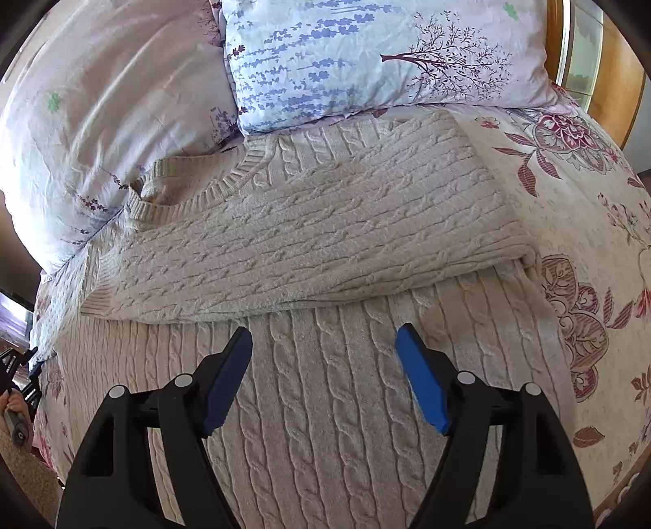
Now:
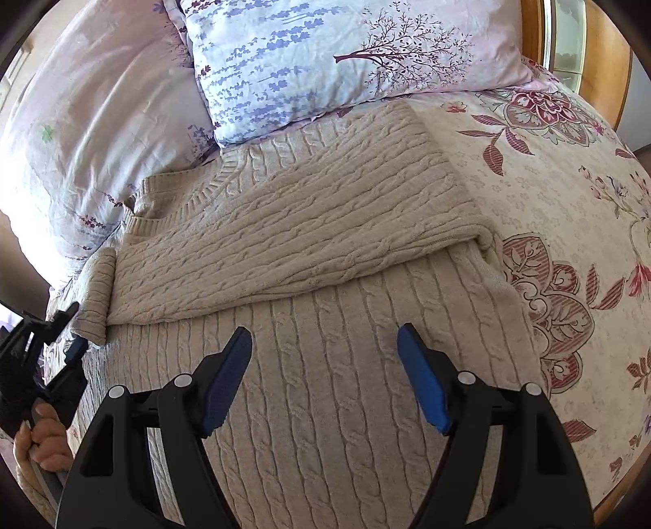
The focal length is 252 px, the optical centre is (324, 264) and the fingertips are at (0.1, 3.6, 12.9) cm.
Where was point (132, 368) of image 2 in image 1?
[137, 371]
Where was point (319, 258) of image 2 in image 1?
[374, 266]
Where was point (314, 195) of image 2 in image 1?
[361, 196]
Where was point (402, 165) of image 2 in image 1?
[452, 177]
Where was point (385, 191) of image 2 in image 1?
[437, 201]
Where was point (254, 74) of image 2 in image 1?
[293, 60]
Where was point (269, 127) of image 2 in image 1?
[301, 119]
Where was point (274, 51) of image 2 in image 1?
[319, 40]
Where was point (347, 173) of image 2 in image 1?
[396, 177]
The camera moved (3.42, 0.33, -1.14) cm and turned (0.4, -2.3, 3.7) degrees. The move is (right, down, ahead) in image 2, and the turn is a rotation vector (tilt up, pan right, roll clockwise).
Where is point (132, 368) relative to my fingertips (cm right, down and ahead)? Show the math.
In image 1: (137, 371)
Lens distortion: too large to triangulate
Depth by eye ≈ 15.5 cm
Right of the camera ≈ -16.5 cm
Down from the camera ≈ 9.0 cm
From the fingertips = (right, down, depth) - fingertips = (-16.5, 9.0, 15.5) - (0.1, 3.6, 12.9) = (-16.6, 5.4, 2.6) cm
Would the fingertips close on that exact spot? no
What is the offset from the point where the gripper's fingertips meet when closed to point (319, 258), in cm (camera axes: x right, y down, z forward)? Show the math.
In image 1: (374, 266)
Lens distortion: small
Without the rotation = (374, 266) rotated by (-0.4, 2.3, -3.7) degrees = (385, 264)
Shift in x = 385 - 319 = 66 px
Pixels from centre = 385 - 324 = 61 px
Depth = (focal length · move right - pixels from centre · move ahead) / shift = (252 · 3.42 - 61 · (-1.14)) / 66 = (861.84 - (-69.54)) / 66 = 931.38 / 66 = 14.1 cm
Right of the camera = (x - centre x) · depth / focal length = (319 - 324) · 14.1 / 252 = -0.3 cm
Down from the camera = (y - centre y) · depth / focal length = (258 - 264) · 14.1 / 252 = -0.3 cm
From the fingertips = (right, down, depth) - fingertips = (-0.3, -0.3, 14.1) - (0.1, 3.6, 12.9) = (-0.4, -3.9, 1.2) cm
Would the fingertips close on that exact spot? no
